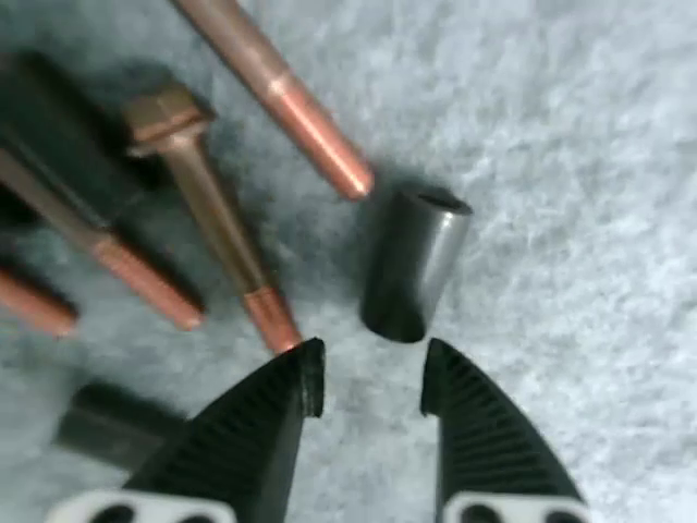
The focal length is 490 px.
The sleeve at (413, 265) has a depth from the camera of one hundred six millimetres.
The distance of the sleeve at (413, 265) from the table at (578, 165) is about forty-three millimetres.
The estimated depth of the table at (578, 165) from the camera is one hundred nine millimetres.
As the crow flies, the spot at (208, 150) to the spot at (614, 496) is one hundred fifty-six millimetres.
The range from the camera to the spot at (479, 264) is one hundred twenty millimetres.
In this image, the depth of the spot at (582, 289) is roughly one hundred twenty-two millimetres.
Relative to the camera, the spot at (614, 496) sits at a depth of one hundred fifty-four millimetres.
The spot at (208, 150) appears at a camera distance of one hundred eight millimetres.
